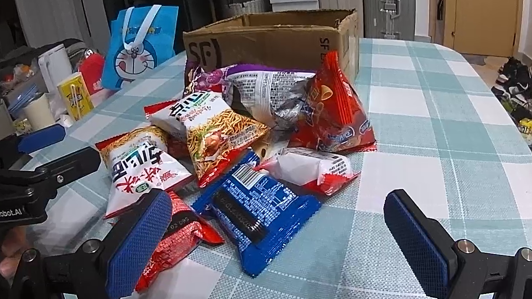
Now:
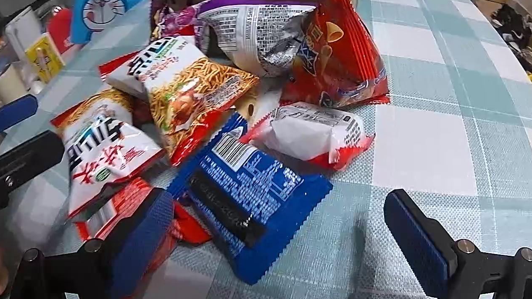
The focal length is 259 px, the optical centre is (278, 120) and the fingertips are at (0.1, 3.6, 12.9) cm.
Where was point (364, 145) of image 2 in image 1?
[349, 177]
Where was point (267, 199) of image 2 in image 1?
[270, 208]
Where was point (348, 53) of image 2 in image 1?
[334, 107]
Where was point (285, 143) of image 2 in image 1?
[286, 172]
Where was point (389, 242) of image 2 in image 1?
[371, 252]
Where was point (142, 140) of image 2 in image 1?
[176, 166]
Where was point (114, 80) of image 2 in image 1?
[157, 119]
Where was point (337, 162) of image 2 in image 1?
[322, 183]
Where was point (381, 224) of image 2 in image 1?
[364, 239]
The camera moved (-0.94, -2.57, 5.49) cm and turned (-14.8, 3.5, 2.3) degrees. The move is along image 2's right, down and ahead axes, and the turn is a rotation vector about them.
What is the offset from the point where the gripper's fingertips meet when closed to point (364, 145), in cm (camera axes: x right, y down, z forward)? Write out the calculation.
Match in image 1: (349, 177)
Lens distortion: small
With the camera's turn undone = (349, 177) rotated by (14.8, -3.5, -2.3) degrees = (332, 106)
Parallax in y = 106 - 145 = -39 px
Pixels from centre = 106 - 120 = -14 px
Depth = (focal length · move down - pixels from centre · move ahead) / parallax = (259 · (-2.57) - (-14) · 5.49) / (-39) = (-665.63 - (-76.86)) / (-39) = -588.77 / (-39) = 15.1 cm
Right of the camera ≈ 5.3 cm
Down from the camera ≈ 1.5 cm
From the fingertips = (right, down, depth) - fingertips = (5.3, 1.5, 15.1) - (0.1, 3.6, 12.9) = (5.2, -2.1, 2.2) cm
Is that point where the fingertips would close? no
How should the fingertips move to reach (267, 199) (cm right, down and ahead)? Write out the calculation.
Match in image 1: (270, 208)
Lens distortion: small
With the camera's turn undone = (270, 208) rotated by (14.8, -3.5, -2.3) degrees = (257, 139)
Parallax in y = 139 - 199 = -60 px
Pixels from centre = 139 - 120 = 19 px
Depth = (focal length · move down - pixels from centre · move ahead) / parallax = (259 · (-2.57) - 19 · 5.49) / (-60) = (-665.63 - 104.31) / (-60) = -769.94 / (-60) = 12.8 cm
Right of the camera ≈ -0.6 cm
Down from the camera ≈ 4.1 cm
From the fingertips = (right, down, depth) - fingertips = (-0.6, 4.1, 12.8) - (0.1, 3.6, 12.9) = (-0.7, 0.5, -0.1) cm
Is that point where the fingertips would close? yes
